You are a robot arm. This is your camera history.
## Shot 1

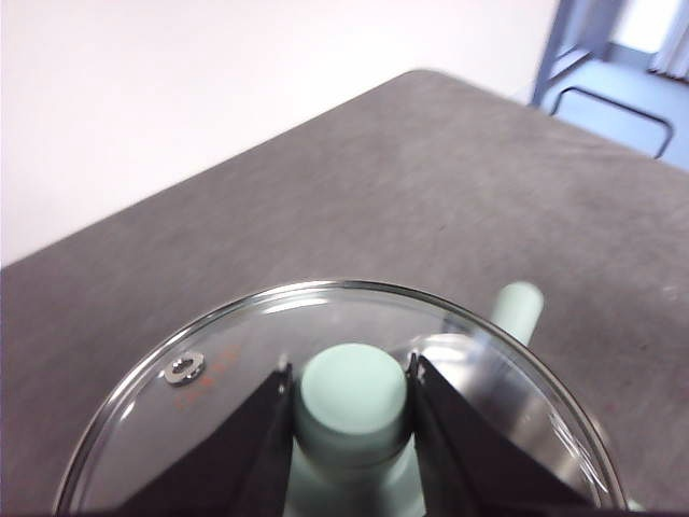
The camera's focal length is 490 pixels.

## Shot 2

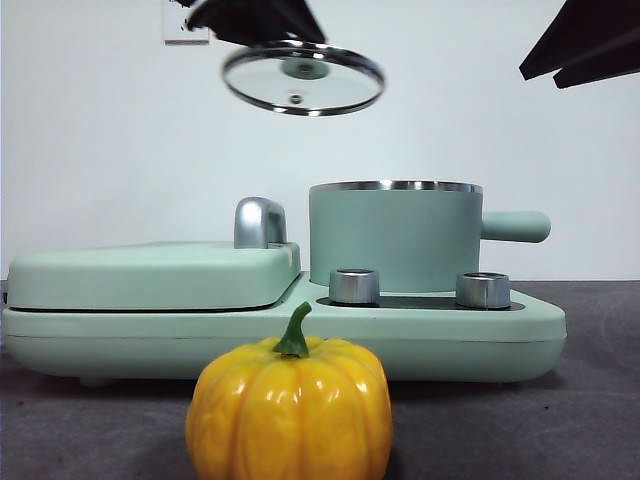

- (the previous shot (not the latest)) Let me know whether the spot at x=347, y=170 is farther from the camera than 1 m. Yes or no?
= no
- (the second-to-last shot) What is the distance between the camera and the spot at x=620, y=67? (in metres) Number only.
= 2.668
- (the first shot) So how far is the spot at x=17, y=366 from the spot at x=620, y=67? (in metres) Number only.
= 3.060
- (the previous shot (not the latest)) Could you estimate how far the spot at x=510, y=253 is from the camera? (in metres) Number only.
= 0.564
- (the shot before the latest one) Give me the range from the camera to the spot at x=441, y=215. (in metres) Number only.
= 0.603
